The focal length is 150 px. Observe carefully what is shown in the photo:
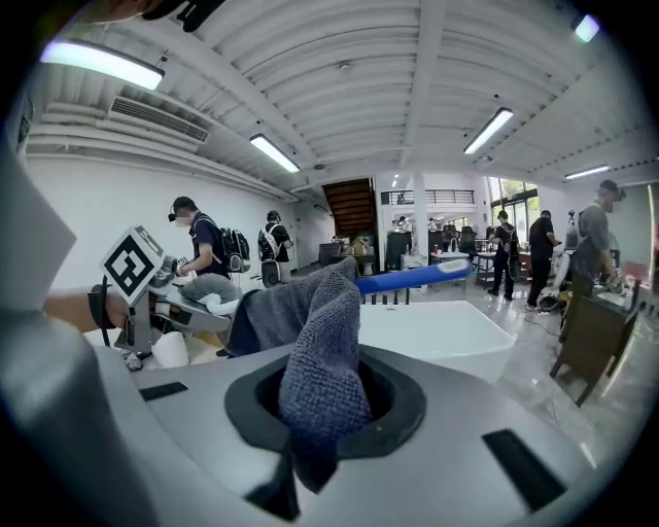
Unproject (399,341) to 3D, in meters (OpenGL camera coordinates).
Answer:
(0.420, -0.471, -0.852)

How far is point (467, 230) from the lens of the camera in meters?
3.717

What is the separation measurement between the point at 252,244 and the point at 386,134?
11.503 feet

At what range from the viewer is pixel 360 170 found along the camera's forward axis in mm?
3180

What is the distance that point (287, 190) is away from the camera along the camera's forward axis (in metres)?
3.780

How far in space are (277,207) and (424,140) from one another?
384.5 centimetres

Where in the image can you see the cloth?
(320,361)

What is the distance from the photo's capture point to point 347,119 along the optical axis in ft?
5.791

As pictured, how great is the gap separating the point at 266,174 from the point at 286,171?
48.1cm

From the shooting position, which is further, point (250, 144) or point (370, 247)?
point (370, 247)

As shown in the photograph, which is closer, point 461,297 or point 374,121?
point 374,121

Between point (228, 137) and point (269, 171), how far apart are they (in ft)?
4.407

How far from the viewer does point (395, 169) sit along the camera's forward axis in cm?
301.4

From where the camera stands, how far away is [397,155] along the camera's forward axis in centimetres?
278.0

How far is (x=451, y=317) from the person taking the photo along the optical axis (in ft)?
3.224

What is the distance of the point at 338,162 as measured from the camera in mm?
3163

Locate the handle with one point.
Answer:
(412, 279)

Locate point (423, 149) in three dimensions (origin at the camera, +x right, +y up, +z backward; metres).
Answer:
(1.879, 2.312, -2.434)

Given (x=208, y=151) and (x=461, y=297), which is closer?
(x=208, y=151)
